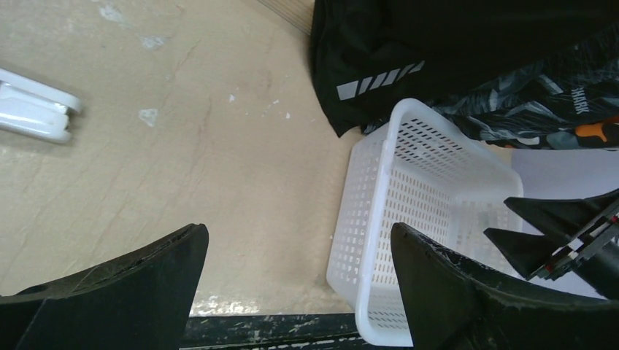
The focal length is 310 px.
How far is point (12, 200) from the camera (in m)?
0.231
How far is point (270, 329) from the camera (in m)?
0.354
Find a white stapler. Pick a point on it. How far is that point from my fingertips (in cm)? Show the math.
Where the fingertips would meet: pixel (297, 231), depth ≈ 14.8 cm
White stapler: pixel (37, 106), depth ≈ 21.9 cm
Forward = object depth − fingertip depth = 21.9 − 14.8 = 7.1 cm
Right of the fingertips ≈ -18.8 cm
Down from the fingertips ≈ -7.6 cm
Straight-line distance = √(forward² + right² + down²) = √(7.1² + (-18.8)² + (-7.6)²) = 21.5 cm
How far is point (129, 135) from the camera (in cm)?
27.7
